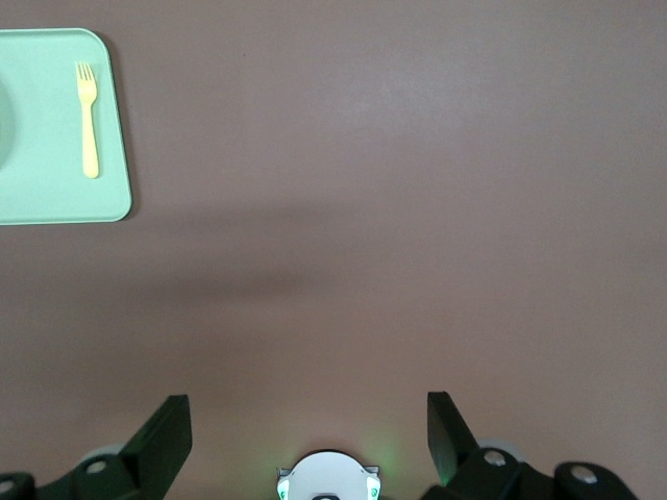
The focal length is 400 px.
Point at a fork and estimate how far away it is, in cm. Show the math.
Location: (87, 85)
Opposite edges: (85, 62), (93, 177)
Span in pixels = √((93 - 85)² + (177 - 62)²) = 115 px
Actual span ≈ 15.9 cm
Depth = focal length × actual span / span in pixels = 400 × 15.9 / 115 = 55.3 cm
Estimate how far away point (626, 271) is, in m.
0.630
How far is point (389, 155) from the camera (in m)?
0.588
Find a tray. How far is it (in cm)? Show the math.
Location: (45, 186)
Opposite edges: (61, 29), (65, 222)
Span in pixels = √((65 - 61)² + (222 - 29)²) = 193 px
Actual span ≈ 27.0 cm
Depth = focal length × actual span / span in pixels = 400 × 27.0 / 193 = 56.0 cm
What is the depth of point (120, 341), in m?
0.670
